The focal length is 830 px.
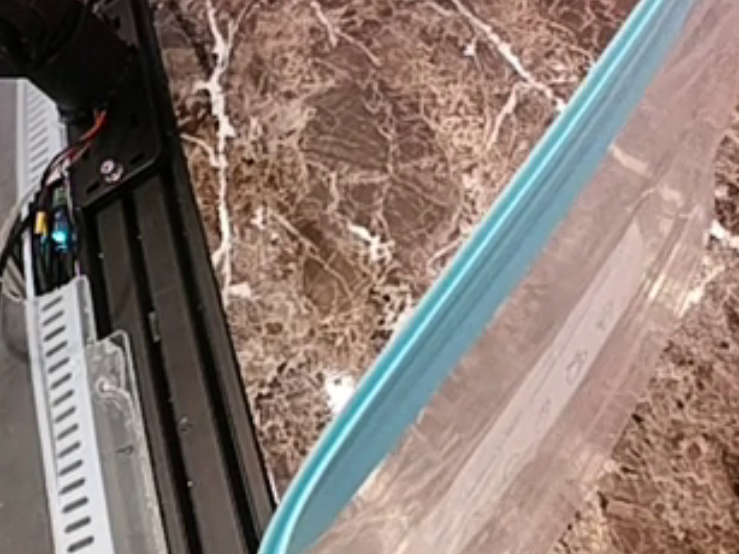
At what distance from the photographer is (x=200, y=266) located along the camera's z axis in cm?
43.1

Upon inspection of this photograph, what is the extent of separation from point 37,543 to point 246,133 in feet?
0.84

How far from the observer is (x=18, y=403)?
44.4 centimetres

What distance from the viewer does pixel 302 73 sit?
0.46 metres

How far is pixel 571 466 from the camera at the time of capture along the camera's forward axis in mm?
299

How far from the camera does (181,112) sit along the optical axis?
1.628 ft

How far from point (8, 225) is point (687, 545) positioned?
455 mm

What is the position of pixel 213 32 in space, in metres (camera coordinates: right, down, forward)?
(-0.101, -0.161, 0.519)

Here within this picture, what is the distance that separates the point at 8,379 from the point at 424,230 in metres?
0.26

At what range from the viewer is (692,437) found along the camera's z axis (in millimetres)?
293

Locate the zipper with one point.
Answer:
[523, 217]

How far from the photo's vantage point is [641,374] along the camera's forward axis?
0.31 meters

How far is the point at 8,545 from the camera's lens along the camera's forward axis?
0.40 metres

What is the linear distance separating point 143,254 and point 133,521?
0.519ft

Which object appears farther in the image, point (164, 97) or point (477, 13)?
point (164, 97)

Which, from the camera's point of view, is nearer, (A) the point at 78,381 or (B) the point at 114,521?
(B) the point at 114,521

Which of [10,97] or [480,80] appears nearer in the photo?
[480,80]

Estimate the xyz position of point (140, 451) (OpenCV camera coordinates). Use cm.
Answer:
(-11.2, 8.7, 39.2)
